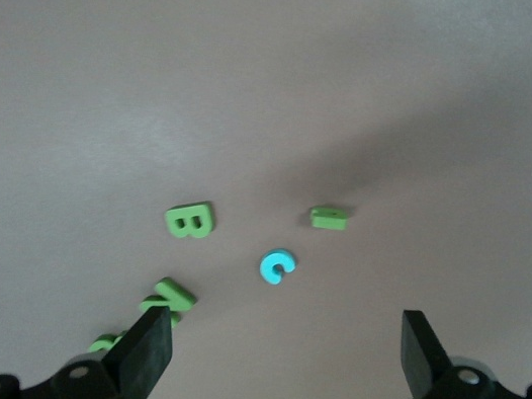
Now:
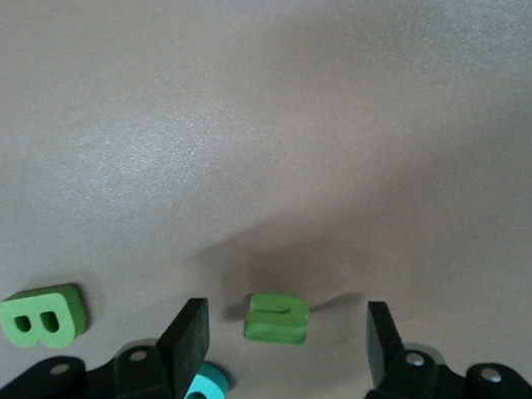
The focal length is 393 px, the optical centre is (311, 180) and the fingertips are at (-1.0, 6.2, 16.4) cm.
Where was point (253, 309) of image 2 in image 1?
[313, 213]
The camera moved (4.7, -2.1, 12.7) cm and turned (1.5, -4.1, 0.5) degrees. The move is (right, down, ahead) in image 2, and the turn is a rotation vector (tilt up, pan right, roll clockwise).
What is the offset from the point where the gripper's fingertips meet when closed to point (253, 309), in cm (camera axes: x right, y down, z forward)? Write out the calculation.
Match in image 1: (313, 213)
Lens distortion: small
With the camera's turn undone = (313, 213) rotated by (-1.5, 4.1, -0.5) degrees = (342, 223)
Parallax in x = 342 - 253 = 89 px
Pixels from centre = 342 - 311 = 31 px
Depth = (focal length * move right - pixels from centre * move ahead) / parallax = (393 * 4.7 - 31 * 12.7) / 89 = (1847.1 - 393.7) / 89 = 1453.4 / 89 = 16.3 cm
Right of the camera = (x - centre x) * depth / focal length = (253 - 311) * 16.3 / 393 = -2.4 cm
Down from the camera = (y - centre y) * depth / focal length = (309 - 180) * 16.3 / 393 = 5.4 cm
Offset = (right, down, depth) - fingertips = (-2.4, 5.4, 16.3) - (-1.0, 6.2, 16.4) = (-1.4, -0.8, -0.1) cm
Between the fingers? yes
